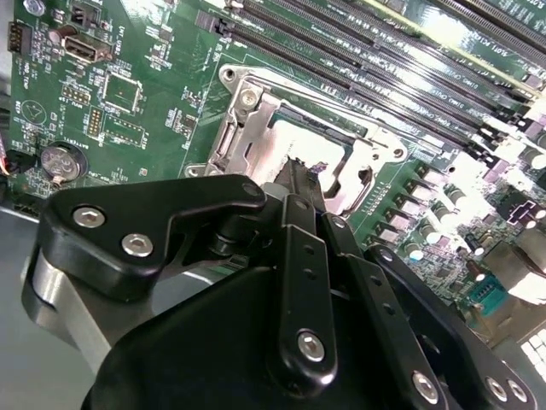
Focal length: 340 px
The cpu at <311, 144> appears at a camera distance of 0.165 m.
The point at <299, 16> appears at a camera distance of 0.142 m.
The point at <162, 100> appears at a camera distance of 0.165 m.
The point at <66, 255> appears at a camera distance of 0.068 m.
